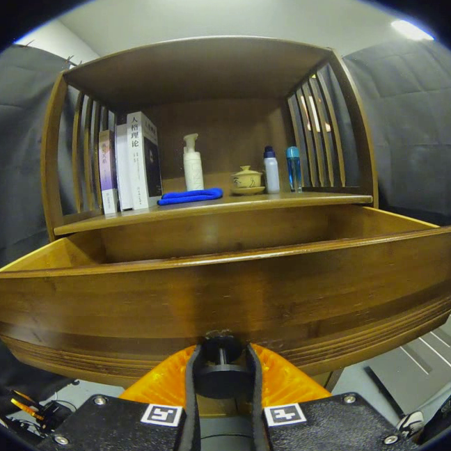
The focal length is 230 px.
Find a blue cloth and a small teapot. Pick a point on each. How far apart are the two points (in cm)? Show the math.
Blue cloth: pixel (190, 196), depth ≈ 49.3 cm
Small teapot: pixel (247, 179), depth ≈ 51.8 cm
Difference in the image plane ≈ 14.3 cm
Depth difference = 51.8 − 49.3 = 2.5 cm
Straight-line distance = √(difference in the image plane² + depth difference²) = √(14.3² + 2.5²) = 14.5 cm
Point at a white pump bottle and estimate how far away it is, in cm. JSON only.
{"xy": [192, 163], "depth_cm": 51.1}
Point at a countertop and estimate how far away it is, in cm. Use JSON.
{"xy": [315, 198], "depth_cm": 31.1}
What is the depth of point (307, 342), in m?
0.158
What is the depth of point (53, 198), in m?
0.291
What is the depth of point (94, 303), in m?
0.138
